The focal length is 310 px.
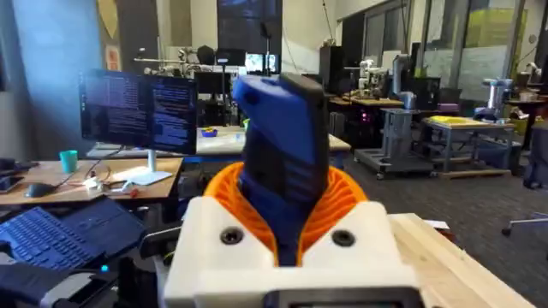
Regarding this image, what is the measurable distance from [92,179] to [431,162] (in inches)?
166.19

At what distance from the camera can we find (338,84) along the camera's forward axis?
5.963 meters

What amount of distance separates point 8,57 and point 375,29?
5.954 meters

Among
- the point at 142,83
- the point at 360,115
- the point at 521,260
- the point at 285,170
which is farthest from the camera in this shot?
the point at 360,115

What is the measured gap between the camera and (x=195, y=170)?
3025mm

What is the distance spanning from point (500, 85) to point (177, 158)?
4845 mm

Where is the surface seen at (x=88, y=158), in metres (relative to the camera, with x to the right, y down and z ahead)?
(-1.174, 0.057, 1.941)

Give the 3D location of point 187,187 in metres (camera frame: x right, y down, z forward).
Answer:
(-0.800, 0.340, 2.783)

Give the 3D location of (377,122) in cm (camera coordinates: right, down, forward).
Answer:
(165.1, -44.7, 522.0)

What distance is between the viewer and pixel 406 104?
4.711 m

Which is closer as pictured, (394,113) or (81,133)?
(81,133)

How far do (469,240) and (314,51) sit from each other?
495.4 cm

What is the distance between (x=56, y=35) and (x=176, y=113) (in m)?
2.117

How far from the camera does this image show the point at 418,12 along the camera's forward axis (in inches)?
229.47

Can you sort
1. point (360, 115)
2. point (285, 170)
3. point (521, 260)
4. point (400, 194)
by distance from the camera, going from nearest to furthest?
point (285, 170) → point (521, 260) → point (400, 194) → point (360, 115)

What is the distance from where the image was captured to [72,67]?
112.54 inches

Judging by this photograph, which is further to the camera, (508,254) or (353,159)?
(353,159)

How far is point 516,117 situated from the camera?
500.5 centimetres

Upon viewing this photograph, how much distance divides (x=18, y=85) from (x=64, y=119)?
0.437m

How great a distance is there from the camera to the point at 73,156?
5.458ft

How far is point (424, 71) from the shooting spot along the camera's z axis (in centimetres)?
596.9

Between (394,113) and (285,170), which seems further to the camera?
(394,113)

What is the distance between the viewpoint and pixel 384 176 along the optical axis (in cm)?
413.6
